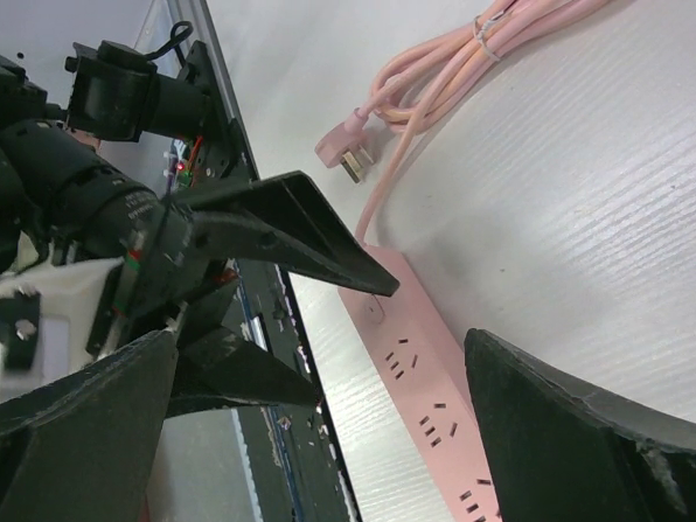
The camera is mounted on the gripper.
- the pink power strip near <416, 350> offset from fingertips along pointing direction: 0.065 m.
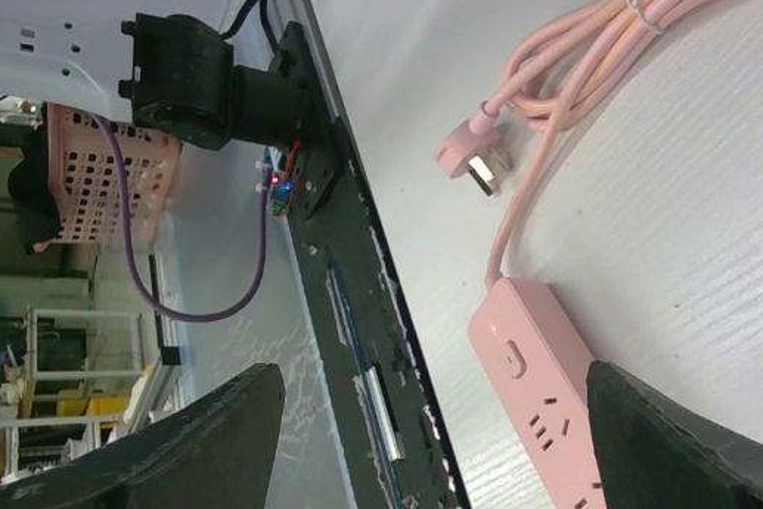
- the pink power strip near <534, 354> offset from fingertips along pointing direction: 0.083 m.
